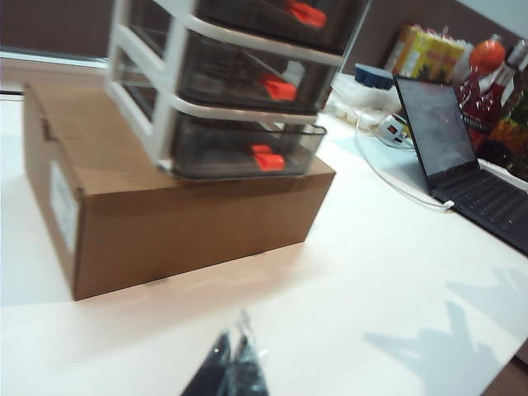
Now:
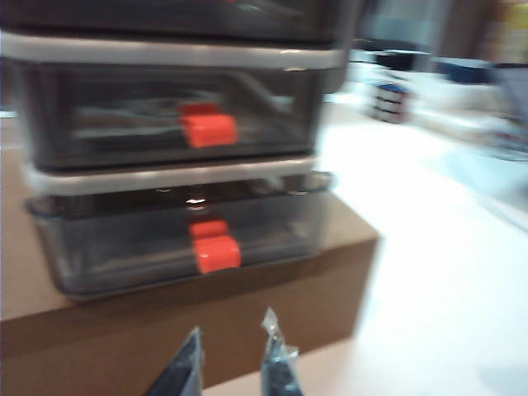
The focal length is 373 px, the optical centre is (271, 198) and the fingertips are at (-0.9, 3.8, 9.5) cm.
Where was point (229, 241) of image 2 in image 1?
[275, 156]
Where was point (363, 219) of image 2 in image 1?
[325, 162]
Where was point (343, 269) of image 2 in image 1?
[314, 189]
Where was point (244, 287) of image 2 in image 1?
[264, 191]
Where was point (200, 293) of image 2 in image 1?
[242, 190]
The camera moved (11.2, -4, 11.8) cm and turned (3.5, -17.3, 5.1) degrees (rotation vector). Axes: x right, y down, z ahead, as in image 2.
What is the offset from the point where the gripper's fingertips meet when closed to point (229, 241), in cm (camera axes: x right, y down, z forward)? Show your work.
Same point in image 1: (275, 156)
Lens distortion: small
Without the rotation = (275, 156) rotated by (-3.5, 17.3, -5.1) degrees = (388, 172)
Parallax in x = 388 - 229 = 159 px
Pixels from centre = 388 - 271 = 117 px
Depth = (focal length * move right - pixels from centre * move ahead) / parallax = (373 * 11.2 - 117 * 11.8) / 159 = (4177.6 - 1380.6) / 159 = 2797 / 159 = 17.6 cm
Right of the camera = (x - centre x) * depth / focal length = (229 - 271) * 17.6 / 373 = -2.0 cm
Down from the camera = (y - centre y) * depth / focal length = (241 - 198) * 17.6 / 373 = 2.0 cm
From the fingertips = (right, down, depth) - fingertips = (-2.0, 2.0, 17.6) - (-0.9, 3.8, 9.5) = (-1.1, -1.8, 8.1) cm
Between the fingers? no
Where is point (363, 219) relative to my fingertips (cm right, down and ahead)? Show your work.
Same point in image 1: (325, 162)
Lens distortion: small
Without the rotation = (325, 162) rotated by (-3.5, 17.3, -5.1) degrees = (446, 172)
Parallax in x = 446 - 363 = 83 px
Pixels from centre = 446 - 271 = 175 px
Depth = (focal length * move right - pixels from centre * move ahead) / parallax = (373 * 11.2 - 175 * 11.8) / 83 = (4177.6 - 2065) / 83 = 2112.6 / 83 = 25.5 cm
Right of the camera = (x - centre x) * depth / focal length = (363 - 271) * 25.5 / 373 = 6.3 cm
Down from the camera = (y - centre y) * depth / focal length = (219 - 198) * 25.5 / 373 = 1.4 cm
From the fingertips = (right, down, depth) - fingertips = (6.3, 1.4, 25.5) - (-0.9, 3.8, 9.5) = (7.2, -2.4, 16.0) cm
Between the fingers? no
